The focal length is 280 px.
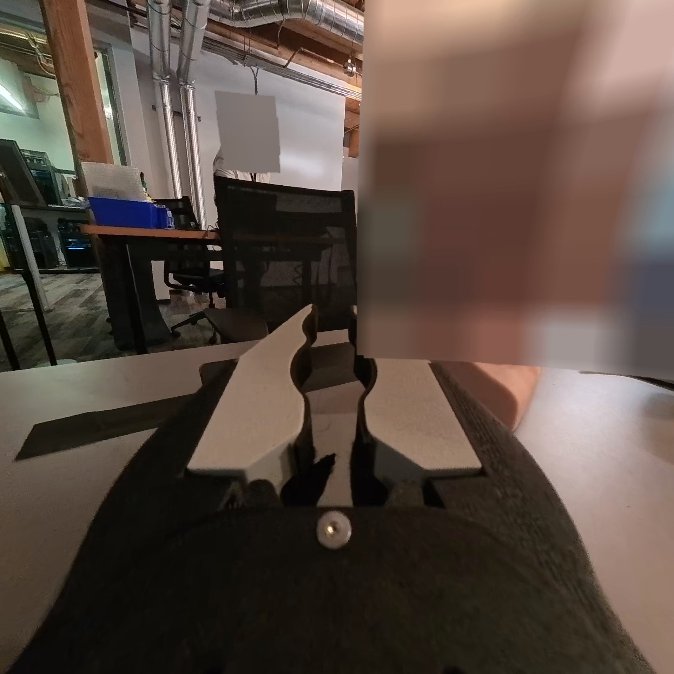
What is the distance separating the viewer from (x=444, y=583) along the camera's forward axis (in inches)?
1.74

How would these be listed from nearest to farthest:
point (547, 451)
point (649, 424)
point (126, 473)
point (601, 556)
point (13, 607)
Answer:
point (126, 473)
point (13, 607)
point (601, 556)
point (547, 451)
point (649, 424)

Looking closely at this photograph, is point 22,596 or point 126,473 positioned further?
point 22,596

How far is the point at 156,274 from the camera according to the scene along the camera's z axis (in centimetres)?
340.3

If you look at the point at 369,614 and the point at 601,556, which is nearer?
the point at 369,614

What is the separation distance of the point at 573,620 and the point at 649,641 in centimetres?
16.3

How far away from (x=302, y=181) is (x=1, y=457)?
486.1 centimetres

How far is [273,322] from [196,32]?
3.167m

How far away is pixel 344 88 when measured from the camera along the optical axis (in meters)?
4.066

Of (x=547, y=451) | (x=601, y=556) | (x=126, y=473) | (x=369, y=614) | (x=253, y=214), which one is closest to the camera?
(x=369, y=614)

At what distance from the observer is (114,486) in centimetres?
6.1

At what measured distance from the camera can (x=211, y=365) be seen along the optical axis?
36.1cm

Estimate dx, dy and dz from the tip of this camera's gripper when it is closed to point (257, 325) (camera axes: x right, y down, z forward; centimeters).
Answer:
(-14.1, -0.6, 34.8)

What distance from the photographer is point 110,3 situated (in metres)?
2.414

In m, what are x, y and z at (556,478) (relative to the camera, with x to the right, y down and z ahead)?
(0.163, 0.106, 0.210)

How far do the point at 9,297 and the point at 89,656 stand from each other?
504.7 cm

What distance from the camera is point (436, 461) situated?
0.065 meters

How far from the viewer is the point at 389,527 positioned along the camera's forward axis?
0.050 metres

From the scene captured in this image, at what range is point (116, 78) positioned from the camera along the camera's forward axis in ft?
8.708

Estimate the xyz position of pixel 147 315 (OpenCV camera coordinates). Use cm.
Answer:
(-144.4, -16.7, 215.7)

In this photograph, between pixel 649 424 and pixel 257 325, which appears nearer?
pixel 649 424

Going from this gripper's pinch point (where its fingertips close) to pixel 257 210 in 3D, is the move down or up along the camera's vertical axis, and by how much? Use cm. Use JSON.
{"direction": "up", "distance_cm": 34.1}

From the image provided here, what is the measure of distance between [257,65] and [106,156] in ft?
9.306

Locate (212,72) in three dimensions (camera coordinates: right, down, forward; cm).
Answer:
(-152.0, -321.8, 344.5)

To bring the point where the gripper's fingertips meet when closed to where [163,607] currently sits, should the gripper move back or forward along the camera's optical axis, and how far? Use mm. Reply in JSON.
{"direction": "back", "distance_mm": 111}

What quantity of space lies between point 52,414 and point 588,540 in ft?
1.361

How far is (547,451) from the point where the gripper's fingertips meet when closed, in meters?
0.225
